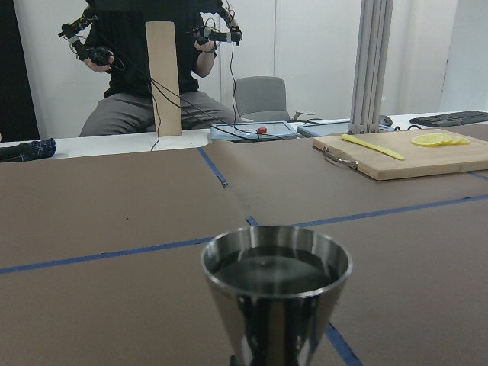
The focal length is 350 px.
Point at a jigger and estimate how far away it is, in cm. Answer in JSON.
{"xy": [277, 278], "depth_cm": 19.1}
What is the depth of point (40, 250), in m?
0.373
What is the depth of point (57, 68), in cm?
224.7
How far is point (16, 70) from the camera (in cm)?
207.6
